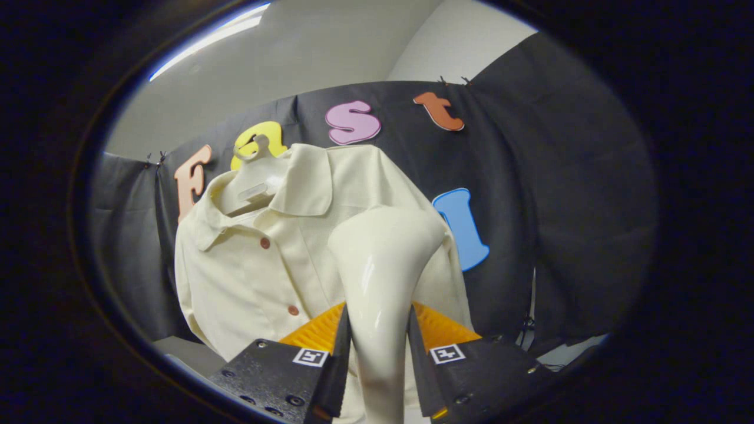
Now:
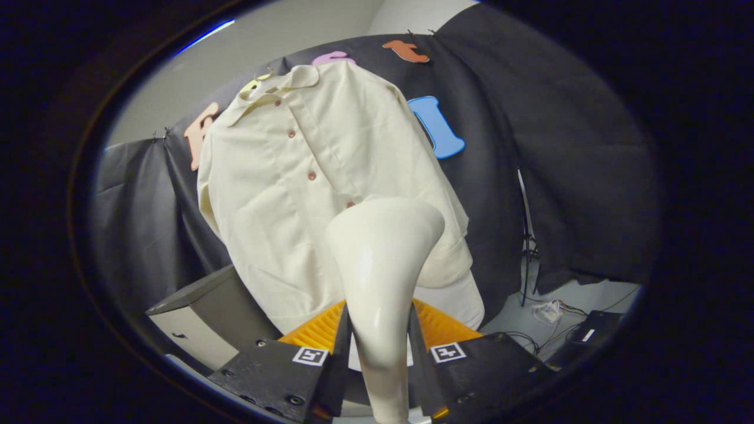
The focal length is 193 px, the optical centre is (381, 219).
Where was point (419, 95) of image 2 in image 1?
[449, 187]
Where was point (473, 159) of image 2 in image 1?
[495, 268]
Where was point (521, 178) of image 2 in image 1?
[534, 277]
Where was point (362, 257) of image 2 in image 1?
moved
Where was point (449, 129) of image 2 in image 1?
[477, 235]
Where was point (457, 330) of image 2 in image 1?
on the gripper
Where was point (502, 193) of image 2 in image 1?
[514, 295]
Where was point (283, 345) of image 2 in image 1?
on the gripper
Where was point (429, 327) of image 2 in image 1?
on the gripper
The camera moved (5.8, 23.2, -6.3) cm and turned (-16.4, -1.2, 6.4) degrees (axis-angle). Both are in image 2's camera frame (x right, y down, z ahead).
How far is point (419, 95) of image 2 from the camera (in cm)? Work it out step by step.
In image 1: (449, 187)
Lens distortion: too large to triangulate
Depth by eye ≈ 58.1 cm
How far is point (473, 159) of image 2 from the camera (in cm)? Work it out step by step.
In image 1: (495, 268)
Lens distortion: too large to triangulate
Depth by eye ≈ 63.4 cm
